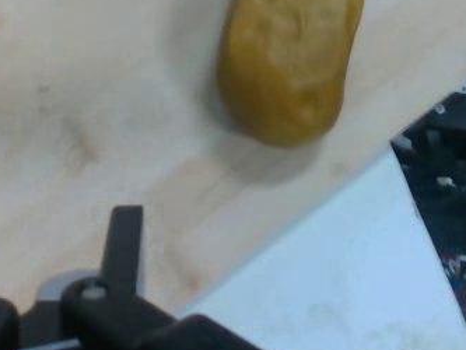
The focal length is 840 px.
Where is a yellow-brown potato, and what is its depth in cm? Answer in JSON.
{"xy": [295, 9], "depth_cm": 32.9}
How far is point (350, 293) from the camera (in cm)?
35.9
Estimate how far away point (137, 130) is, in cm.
36.2
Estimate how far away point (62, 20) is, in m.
0.370
